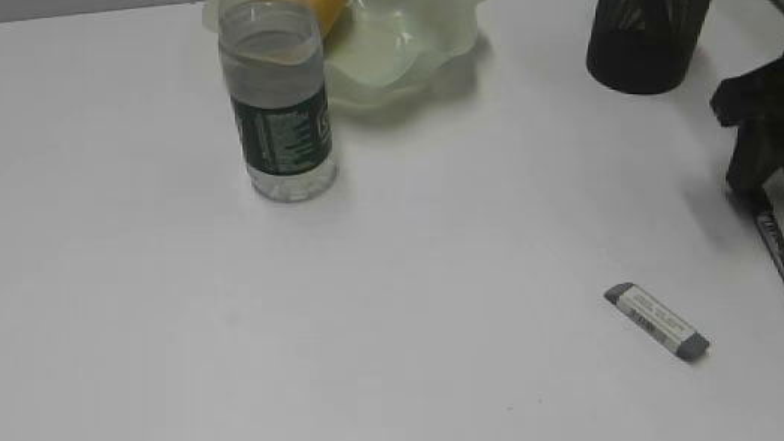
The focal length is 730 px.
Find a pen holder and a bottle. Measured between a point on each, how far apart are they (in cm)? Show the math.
Pen holder: at (642, 42), depth ~ 53.1 cm
Bottle: at (271, 42), depth ~ 41.0 cm
Offset across the image ~ 24.8 cm
Depth offset = 53.1 - 41.0 = 12.1 cm
Distance = sqrt(offset across the image**2 + depth offset**2) = sqrt(24.8**2 + 12.1**2) = 27.6 cm
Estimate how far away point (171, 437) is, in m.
0.386
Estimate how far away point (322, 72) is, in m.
0.440
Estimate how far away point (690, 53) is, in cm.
54.5
